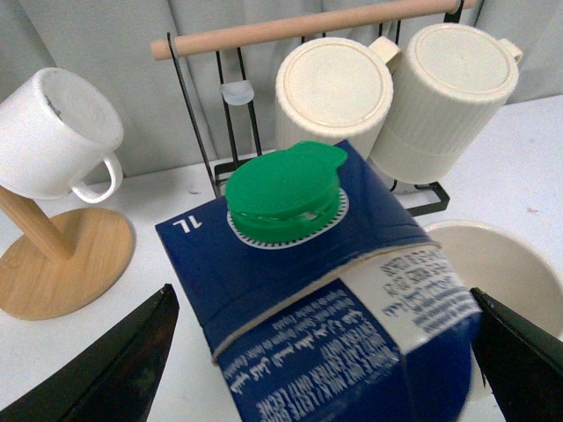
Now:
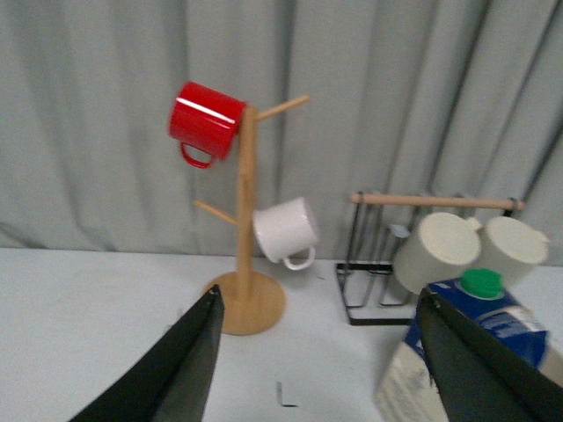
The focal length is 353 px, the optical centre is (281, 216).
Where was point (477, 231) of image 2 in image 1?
[388, 63]
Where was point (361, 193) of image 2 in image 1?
[168, 38]
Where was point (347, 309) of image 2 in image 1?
hidden
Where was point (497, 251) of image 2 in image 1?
[426, 94]
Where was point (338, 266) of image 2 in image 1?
[216, 170]
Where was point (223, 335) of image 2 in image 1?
[30, 322]
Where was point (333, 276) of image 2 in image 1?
[214, 185]
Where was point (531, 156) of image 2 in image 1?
out of view
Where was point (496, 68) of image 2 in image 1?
out of view
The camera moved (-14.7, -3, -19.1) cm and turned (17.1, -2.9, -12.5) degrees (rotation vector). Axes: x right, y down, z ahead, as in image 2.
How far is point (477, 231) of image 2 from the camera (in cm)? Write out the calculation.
Same point in image 1: (388, 63)
Lens distortion: small
With the camera's turn undone = (388, 63) rotated by (-17.1, 2.9, 12.5) degrees = (418, 201)
Parallax in x = 418 − 477 = -59 px
Pixels from centre = 418 − 281 = 137 px
Depth = (focal length × move right − pixels from centre × move ahead) ÷ parallax = (353 × (-14.7) − 137 × (-19.1)) ÷ (-59) = (-5189.1 − (-2616.7)) ÷ (-59) = -2572.4 ÷ (-59) = 43.6 cm
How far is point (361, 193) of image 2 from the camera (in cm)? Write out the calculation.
Same point in image 1: (168, 38)
Lens distortion: small
With the camera's turn undone = (168, 38) rotated by (-17.1, 2.9, 12.5) degrees = (223, 141)
Parallax in x = 223 − 361 = -138 px
Pixels from centre = 223 − 281 = -58 px
Depth = (focal length × move right − pixels from centre × move ahead) ÷ parallax = (353 × (-14.7) − (-58) × (-19.1)) ÷ (-138) = (-5189.1 − 1107.8) ÷ (-138) = -6296.9 ÷ (-138) = 45.6 cm
